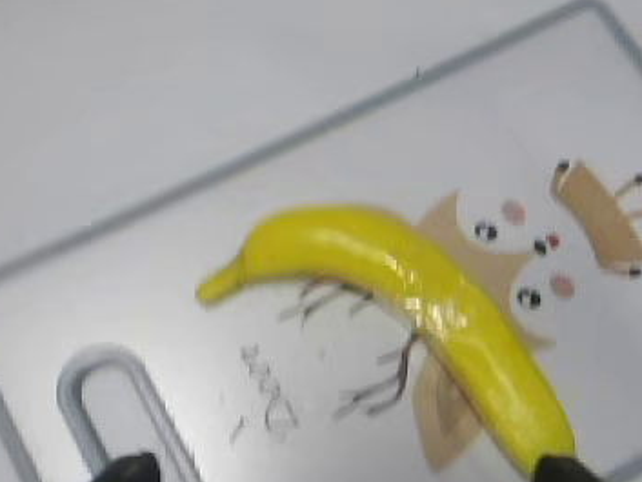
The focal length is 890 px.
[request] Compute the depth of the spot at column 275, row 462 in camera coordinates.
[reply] 15.2 inches
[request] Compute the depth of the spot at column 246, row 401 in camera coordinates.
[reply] 15.5 inches
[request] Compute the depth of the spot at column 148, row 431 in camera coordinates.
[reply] 15.4 inches
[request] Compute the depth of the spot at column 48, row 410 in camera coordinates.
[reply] 15.5 inches
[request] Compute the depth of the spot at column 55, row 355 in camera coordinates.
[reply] 15.7 inches
